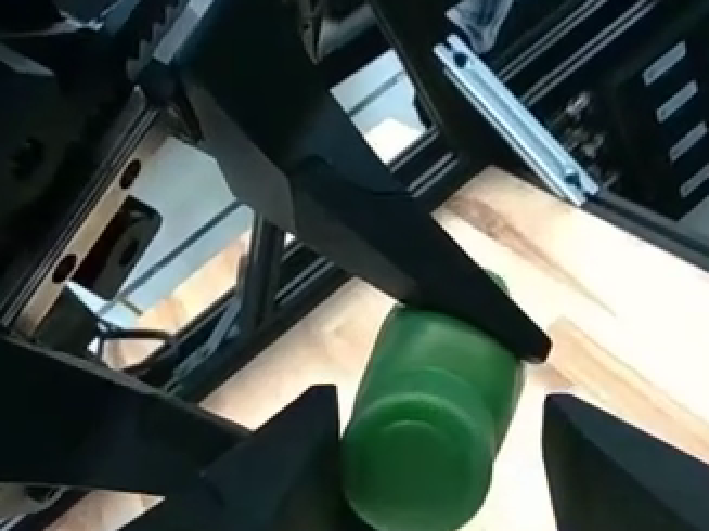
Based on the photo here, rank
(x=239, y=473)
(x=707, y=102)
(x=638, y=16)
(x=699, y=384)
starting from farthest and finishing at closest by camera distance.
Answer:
(x=707, y=102) → (x=638, y=16) → (x=699, y=384) → (x=239, y=473)

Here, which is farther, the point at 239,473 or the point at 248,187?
the point at 248,187

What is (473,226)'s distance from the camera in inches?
18.64

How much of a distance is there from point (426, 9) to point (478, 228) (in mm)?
155

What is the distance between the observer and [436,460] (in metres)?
0.098

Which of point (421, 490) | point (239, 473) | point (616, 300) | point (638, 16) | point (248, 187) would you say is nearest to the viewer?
point (239, 473)

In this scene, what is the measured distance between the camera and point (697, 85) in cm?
61.0

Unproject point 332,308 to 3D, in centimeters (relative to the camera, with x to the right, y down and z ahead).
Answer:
(-1.5, 3.0, 49.0)

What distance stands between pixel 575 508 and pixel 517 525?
0.805 feet

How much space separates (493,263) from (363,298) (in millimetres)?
94

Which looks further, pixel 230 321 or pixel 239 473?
pixel 230 321

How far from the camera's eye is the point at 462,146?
0.514 metres

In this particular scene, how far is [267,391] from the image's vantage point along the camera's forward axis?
1.528 ft

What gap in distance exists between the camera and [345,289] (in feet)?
1.627

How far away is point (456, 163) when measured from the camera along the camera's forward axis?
515mm

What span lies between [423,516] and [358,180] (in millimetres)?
53

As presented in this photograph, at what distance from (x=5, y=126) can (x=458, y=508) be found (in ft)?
0.295

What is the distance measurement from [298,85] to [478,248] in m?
0.357

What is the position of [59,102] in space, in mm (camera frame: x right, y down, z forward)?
(-48, -26, 116)

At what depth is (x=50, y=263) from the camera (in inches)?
5.01

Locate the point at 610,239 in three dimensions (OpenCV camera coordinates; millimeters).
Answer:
(148, -15, 403)

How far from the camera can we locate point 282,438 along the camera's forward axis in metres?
0.086

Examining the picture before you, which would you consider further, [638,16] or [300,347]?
[638,16]
